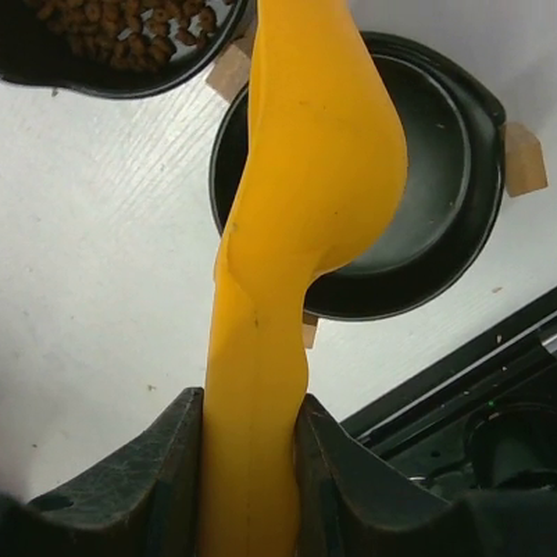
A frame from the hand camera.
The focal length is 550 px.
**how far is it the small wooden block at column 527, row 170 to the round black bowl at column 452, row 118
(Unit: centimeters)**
3.9cm

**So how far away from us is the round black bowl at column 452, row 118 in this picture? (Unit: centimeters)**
23.3cm

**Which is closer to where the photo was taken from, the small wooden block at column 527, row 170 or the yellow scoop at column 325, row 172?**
the yellow scoop

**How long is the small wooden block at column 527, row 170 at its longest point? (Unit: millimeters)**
28mm

